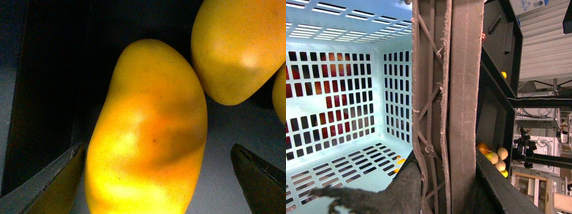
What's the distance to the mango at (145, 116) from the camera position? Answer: 77 mm
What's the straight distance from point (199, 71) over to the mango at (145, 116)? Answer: 49 mm
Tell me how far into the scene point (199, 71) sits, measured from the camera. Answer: 104 mm
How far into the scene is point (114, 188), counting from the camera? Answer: 76 mm
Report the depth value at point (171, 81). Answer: 82 mm
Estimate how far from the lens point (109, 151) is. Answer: 77 mm
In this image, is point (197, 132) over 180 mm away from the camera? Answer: no
